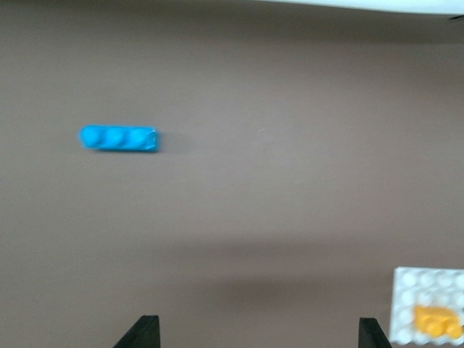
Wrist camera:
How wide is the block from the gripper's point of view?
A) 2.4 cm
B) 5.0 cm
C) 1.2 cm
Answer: B
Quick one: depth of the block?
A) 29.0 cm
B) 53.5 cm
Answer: B
